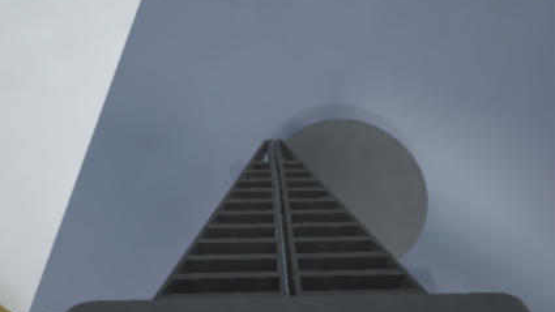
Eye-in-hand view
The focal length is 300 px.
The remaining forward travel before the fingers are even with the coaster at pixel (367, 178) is 0.3 inches.
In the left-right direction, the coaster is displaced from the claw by 2.1 inches to the right.
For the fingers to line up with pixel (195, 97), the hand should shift 1.9 inches to the left.
